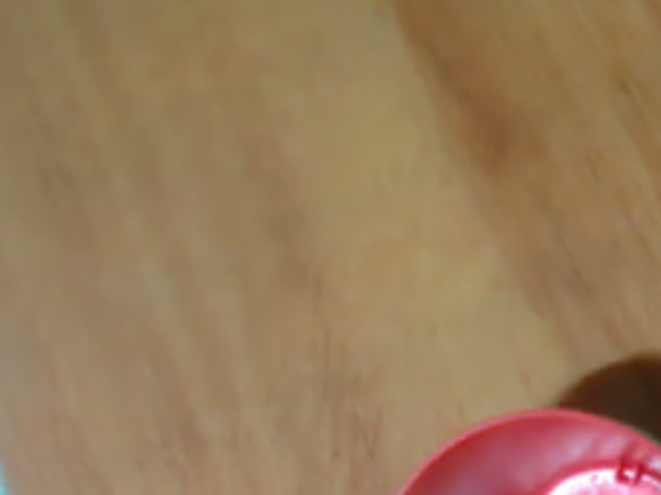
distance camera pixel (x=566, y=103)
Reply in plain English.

It's roughly 37.3 cm from the lens.

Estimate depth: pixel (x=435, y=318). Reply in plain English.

Approximately 37.8 cm.

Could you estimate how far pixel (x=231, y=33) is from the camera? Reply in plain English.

Roughly 41.3 cm from the viewpoint.

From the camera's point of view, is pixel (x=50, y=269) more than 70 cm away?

No

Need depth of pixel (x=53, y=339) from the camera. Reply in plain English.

It's 42.0 cm away.

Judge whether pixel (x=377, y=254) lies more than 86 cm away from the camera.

No

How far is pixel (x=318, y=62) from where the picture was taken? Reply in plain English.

Its depth is about 40.1 cm.

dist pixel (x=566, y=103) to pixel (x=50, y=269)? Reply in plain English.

~16.7 cm

